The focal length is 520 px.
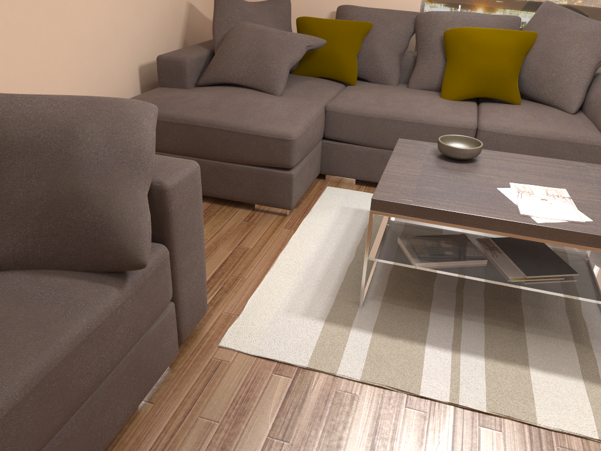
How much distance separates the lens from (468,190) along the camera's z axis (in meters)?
2.28

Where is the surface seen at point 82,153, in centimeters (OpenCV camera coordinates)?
(-67, -22, 160)

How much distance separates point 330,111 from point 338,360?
1913 mm

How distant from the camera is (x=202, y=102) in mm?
3297

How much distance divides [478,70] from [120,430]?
3.14m

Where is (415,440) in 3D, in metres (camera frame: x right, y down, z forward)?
(0.39, 0.73, 1.77)

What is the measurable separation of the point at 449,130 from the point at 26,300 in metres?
2.66

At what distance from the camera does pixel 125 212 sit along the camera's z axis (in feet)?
5.24

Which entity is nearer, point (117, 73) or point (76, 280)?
point (76, 280)

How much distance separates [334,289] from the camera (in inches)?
99.6

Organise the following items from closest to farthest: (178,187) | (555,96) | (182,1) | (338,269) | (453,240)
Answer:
(178,187) → (453,240) → (338,269) → (555,96) → (182,1)

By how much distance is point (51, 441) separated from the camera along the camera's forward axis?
1361 millimetres

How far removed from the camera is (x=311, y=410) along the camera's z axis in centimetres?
187

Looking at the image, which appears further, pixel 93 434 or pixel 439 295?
pixel 439 295

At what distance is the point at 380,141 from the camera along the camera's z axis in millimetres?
3477

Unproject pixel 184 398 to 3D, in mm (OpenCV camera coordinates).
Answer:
(-422, 629, 1893)

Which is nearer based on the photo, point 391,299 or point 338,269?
point 391,299

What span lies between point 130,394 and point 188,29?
11.8 feet

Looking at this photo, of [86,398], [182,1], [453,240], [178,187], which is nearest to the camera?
[86,398]

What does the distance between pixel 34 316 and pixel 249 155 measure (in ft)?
6.13

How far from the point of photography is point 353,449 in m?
1.73

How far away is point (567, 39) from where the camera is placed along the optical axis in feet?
11.4

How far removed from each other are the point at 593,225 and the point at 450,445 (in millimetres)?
1012
